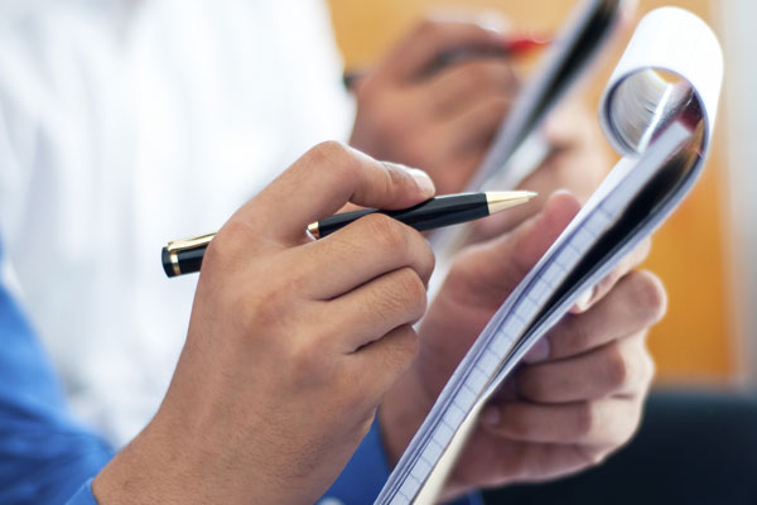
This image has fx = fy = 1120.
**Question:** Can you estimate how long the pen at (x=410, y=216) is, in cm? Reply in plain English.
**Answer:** Taking its longest dimension, the pen at (x=410, y=216) measures about 12.3 cm.

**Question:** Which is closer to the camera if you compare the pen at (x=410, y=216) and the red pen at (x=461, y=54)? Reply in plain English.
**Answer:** In the comparison between the pen at (x=410, y=216) and the red pen at (x=461, y=54), the closer to the camera is the pen.

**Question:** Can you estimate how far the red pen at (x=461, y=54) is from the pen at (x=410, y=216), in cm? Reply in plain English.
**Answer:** Measured point to point, the pen at (x=410, y=216) and the red pen at (x=461, y=54) are 28.4 cm apart.

